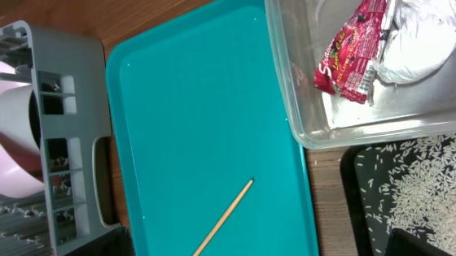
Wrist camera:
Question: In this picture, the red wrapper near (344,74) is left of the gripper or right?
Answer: right

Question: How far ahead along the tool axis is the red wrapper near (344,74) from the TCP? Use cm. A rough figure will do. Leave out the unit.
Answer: 21

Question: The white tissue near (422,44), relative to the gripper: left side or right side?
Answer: right

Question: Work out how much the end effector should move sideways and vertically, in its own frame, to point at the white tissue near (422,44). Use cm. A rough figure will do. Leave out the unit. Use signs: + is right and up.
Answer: 14, 6

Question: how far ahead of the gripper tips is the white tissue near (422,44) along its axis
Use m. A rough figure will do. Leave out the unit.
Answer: 0.17

